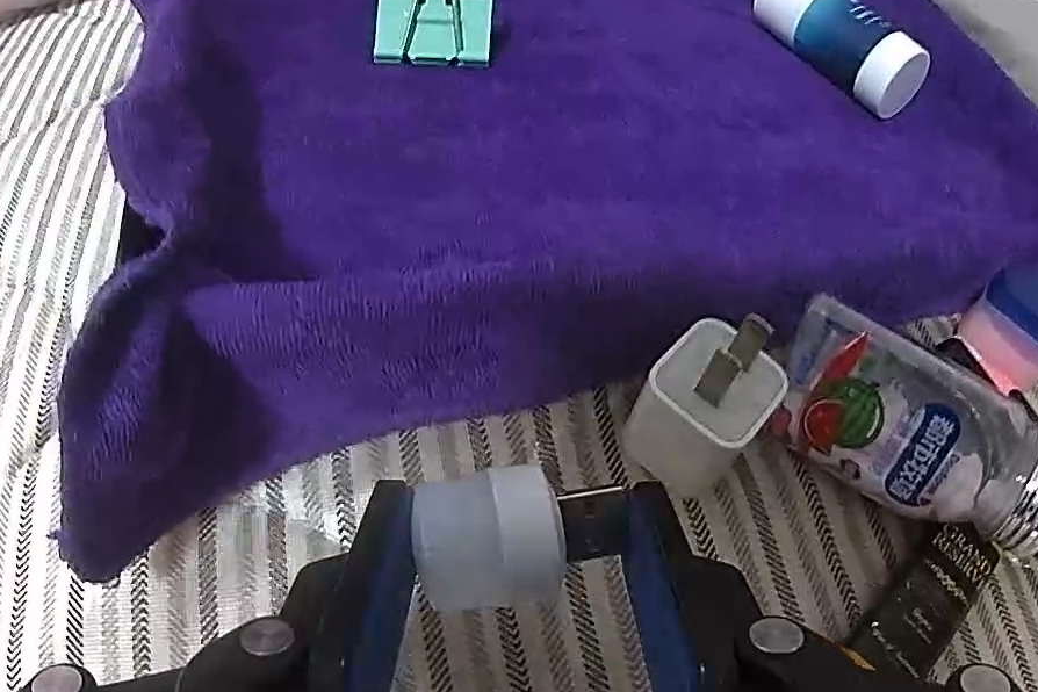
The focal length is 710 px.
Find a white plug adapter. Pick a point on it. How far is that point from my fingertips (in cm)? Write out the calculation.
Where the fingertips would meet: at (518, 505), depth: about 13.1 cm
White plug adapter: at (705, 415), depth: about 14.3 cm
Ahead = object depth - fingertip depth = 14.3 - 13.1 = 1.2 cm
Right of the fingertips: about 3.9 cm
Down from the fingertips: about -1.5 cm
Distance = sqrt(ahead^2 + right^2 + down^2) = sqrt(1.2^2 + 3.9^2 + (-1.5)^2) = 4.3 cm
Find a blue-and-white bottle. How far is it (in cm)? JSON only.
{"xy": [841, 37], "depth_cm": 25.1}
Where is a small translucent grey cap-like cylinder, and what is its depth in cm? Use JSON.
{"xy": [490, 536], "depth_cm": 10.5}
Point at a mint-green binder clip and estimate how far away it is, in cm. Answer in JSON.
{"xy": [434, 26], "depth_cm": 23.6}
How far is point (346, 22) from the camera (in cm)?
24.9
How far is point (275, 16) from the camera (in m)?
0.241
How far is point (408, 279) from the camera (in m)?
0.141
